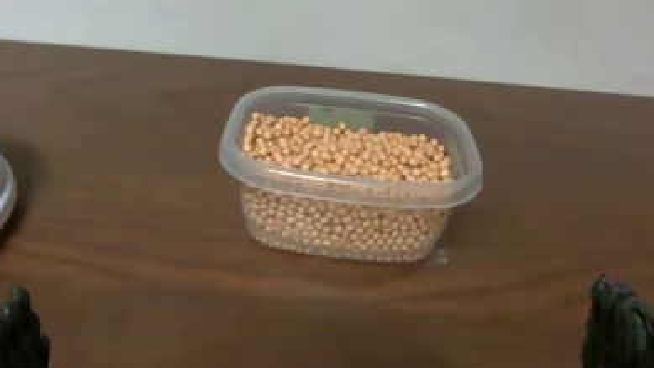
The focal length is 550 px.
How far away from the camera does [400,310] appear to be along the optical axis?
0.327 metres

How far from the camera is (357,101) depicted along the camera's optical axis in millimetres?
391

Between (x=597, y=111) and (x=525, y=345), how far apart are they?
0.369m

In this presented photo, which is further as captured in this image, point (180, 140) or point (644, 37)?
point (644, 37)

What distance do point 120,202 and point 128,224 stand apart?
26mm

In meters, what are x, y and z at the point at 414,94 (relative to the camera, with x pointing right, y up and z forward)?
(0.092, 0.095, 0.577)

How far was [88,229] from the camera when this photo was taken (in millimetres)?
352

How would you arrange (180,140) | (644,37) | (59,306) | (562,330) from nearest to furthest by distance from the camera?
(59,306), (562,330), (180,140), (644,37)

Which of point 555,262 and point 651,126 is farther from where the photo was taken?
point 651,126

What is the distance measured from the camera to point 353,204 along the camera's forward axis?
315mm

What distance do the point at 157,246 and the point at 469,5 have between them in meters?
0.417

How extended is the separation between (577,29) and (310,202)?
43.6 centimetres

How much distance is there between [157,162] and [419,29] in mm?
324

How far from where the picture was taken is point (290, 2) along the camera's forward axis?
0.568m

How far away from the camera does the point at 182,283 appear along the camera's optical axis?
0.322m

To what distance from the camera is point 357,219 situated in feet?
1.069

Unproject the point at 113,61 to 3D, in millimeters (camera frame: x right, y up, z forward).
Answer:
(-228, 131, 566)

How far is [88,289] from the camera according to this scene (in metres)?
0.311

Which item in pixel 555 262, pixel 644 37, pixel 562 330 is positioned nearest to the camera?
pixel 562 330

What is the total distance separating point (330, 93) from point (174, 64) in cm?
25.7

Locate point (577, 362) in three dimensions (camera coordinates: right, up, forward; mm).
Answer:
(137, -97, 310)

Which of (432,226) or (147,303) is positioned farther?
(432,226)

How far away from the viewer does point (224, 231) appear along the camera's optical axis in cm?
36.4
